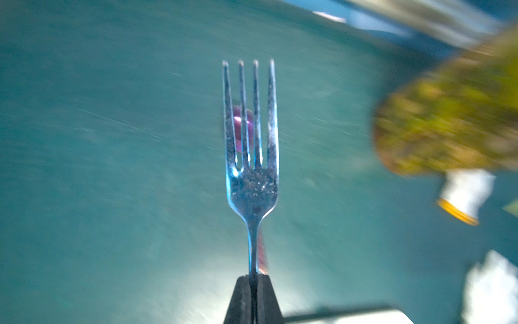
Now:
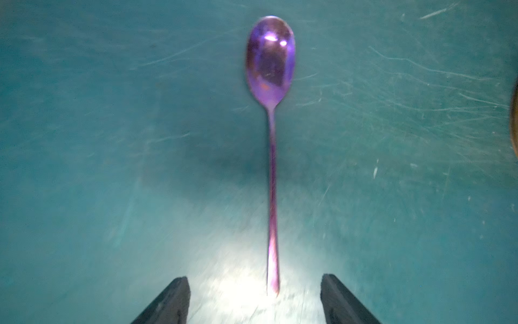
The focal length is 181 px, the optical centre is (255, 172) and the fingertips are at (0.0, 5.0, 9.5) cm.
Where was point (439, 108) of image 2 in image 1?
[337, 142]
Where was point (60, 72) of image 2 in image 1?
[105, 148]
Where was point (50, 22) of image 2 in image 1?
[96, 118]
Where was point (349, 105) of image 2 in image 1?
[289, 146]
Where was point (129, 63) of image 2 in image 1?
[152, 137]
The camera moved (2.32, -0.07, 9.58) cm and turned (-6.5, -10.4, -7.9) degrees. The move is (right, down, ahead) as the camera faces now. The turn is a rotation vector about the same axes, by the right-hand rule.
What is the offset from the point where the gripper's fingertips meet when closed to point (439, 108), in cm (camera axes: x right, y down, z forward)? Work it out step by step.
Same point in image 1: (337, 142)
Lens distortion: small
Corrected for the turn = (337, 142) rotated by (6.5, 10.4, 7.9) degrees = (389, 132)
Parallax in x = 389 - 439 = -50 px
Pixels from centre = 389 - 255 = 134 px
Depth = (focal length * move right - pixels from centre * move ahead) / parallax = (181 * 2.32 - 134 * 9.58) / (-50) = (419.92 - 1283.72) / (-50) = -863.8 / (-50) = 17.3 cm
Right of the camera ~ 17.6 cm
Down from the camera ~ -5.7 cm
From the fingertips = (right, down, depth) - fingertips = (17.6, -5.7, 17.3) - (0.0, 5.0, 9.5) = (17.6, -10.7, 7.8) cm
If I closed now, would that point be between the fingertips? no
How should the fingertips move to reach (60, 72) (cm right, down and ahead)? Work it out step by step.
Same point in image 1: (105, 148)
Lens distortion: small
Corrected for the turn = (105, 148) rotated by (6.5, 10.4, 7.9) degrees = (156, 114)
Parallax in x = 156 - 60 = 96 px
Pixels from centre = 156 - 255 = -99 px
Depth = (focal length * move right - pixels from centre * move ahead) / parallax = (181 * 2.32 - (-99) * 9.58) / 96 = (419.92 - (-948.42)) / 96 = 1368.34 / 96 = 14.3 cm
Right of the camera ~ -15.4 cm
Down from the camera ~ -7.5 cm
From the fingertips = (right, down, depth) - fingertips = (-15.4, -7.5, 14.3) - (0.0, 5.0, 9.5) = (-15.4, -12.5, 4.8) cm
If I closed now, would that point be between the fingertips? no
